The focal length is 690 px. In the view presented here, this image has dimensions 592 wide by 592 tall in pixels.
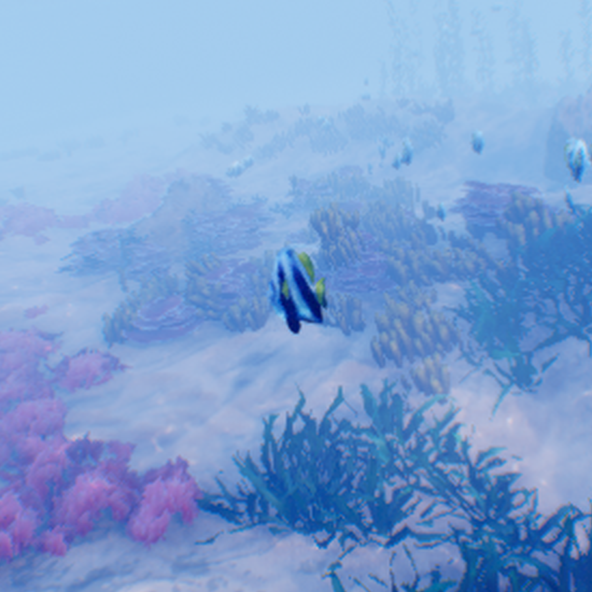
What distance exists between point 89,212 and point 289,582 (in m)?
21.9

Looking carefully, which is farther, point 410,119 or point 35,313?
point 410,119

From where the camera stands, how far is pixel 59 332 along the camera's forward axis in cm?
1571

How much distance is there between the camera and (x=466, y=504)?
8.58 m

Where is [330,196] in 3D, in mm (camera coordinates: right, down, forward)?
(1148, -3204, 21766)

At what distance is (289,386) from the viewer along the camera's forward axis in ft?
39.3

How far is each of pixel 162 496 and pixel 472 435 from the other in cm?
439

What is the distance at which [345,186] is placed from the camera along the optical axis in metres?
22.7

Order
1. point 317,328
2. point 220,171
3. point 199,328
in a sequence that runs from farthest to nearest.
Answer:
point 220,171 > point 199,328 > point 317,328

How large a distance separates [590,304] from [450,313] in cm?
252

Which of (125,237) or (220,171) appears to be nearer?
(125,237)

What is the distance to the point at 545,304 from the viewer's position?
1140 cm

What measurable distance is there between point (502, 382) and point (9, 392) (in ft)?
28.5

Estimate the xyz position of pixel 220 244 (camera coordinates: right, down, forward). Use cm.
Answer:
(-205, -149, 1929)

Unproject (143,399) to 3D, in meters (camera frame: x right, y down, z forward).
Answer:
(-2.68, 1.80, 12.52)

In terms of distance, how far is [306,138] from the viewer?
1226 inches

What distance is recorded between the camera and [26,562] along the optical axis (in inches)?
326

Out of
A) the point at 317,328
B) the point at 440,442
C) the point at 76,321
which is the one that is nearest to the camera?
the point at 440,442

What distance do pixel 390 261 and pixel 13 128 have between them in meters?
67.6

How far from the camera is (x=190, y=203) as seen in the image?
66.9 ft

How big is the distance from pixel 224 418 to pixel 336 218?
477cm

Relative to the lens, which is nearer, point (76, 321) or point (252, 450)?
point (252, 450)

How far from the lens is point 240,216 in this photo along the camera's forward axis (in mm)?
19640
